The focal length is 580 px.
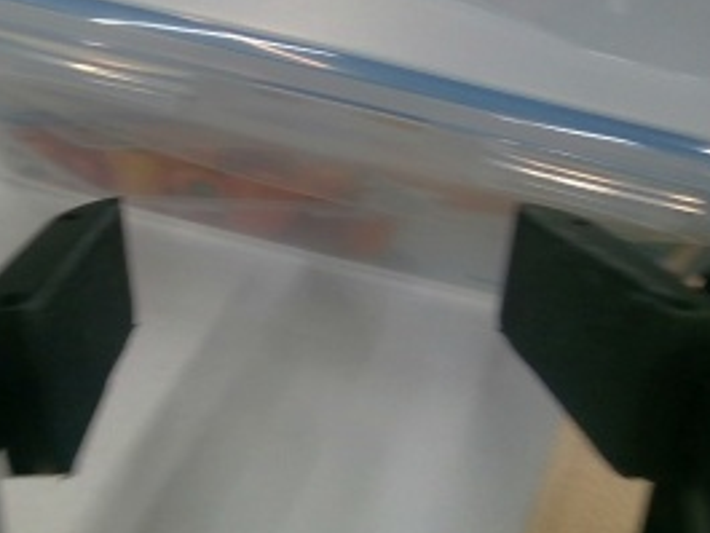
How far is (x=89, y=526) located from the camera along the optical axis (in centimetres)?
11.3

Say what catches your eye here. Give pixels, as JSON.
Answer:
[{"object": "blue-rimmed lid", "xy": [355, 81]}]

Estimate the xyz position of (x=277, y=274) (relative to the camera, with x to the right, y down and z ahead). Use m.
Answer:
(-0.021, 0.002, 0.152)

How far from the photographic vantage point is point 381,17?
0.210m

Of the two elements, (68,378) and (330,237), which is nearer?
(68,378)

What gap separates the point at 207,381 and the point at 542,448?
0.080m

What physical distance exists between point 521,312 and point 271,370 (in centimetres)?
6.2

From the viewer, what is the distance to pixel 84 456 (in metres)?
0.119

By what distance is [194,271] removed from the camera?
14.7 centimetres

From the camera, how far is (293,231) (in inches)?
6.00

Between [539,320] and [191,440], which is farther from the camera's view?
[191,440]

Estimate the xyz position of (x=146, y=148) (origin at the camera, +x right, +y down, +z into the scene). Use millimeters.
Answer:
(-48, -27, 129)

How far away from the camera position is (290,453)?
0.130 m

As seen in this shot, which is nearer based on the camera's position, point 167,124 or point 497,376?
point 167,124

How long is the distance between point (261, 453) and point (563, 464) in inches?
2.79

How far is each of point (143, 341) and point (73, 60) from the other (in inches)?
2.57

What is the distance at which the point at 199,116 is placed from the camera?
0.112m

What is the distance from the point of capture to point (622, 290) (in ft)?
0.269
